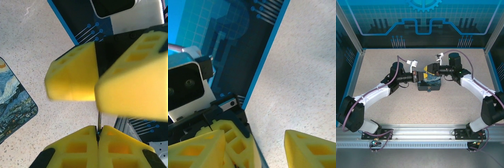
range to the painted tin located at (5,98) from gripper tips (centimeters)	19.6
